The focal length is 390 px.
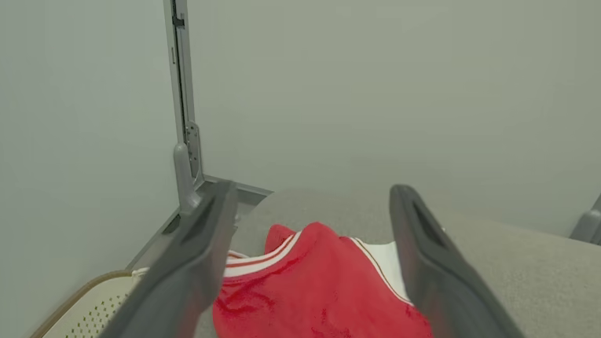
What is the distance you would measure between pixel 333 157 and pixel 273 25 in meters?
0.331

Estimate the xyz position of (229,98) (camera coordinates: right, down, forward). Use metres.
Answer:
(-0.173, -0.171, 0.936)

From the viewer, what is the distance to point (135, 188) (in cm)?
75.3

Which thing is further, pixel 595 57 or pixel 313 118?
pixel 313 118

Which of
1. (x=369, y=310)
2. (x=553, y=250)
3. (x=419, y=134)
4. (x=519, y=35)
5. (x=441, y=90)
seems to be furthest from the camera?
(x=419, y=134)

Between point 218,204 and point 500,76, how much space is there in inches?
31.15

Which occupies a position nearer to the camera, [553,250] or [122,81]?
[553,250]

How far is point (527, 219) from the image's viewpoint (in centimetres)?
87.5

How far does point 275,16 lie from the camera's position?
2.648ft

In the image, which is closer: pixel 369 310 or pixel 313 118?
pixel 369 310

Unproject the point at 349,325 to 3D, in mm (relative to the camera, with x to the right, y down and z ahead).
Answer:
(43, 138, 335)

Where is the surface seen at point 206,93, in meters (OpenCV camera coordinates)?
(-0.231, -0.185, 0.947)

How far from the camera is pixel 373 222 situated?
0.519m

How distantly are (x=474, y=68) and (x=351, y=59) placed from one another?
242 millimetres

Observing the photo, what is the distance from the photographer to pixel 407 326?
0.339 m

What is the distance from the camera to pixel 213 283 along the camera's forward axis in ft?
0.283

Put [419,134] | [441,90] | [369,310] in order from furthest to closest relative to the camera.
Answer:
[419,134] → [441,90] → [369,310]

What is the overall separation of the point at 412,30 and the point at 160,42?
1.597 ft

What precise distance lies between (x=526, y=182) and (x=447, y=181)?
6.47 inches

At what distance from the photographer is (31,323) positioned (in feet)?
1.795

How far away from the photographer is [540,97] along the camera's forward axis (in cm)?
74.4

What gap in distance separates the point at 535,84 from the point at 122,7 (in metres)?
0.752

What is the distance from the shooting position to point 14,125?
1.520 ft
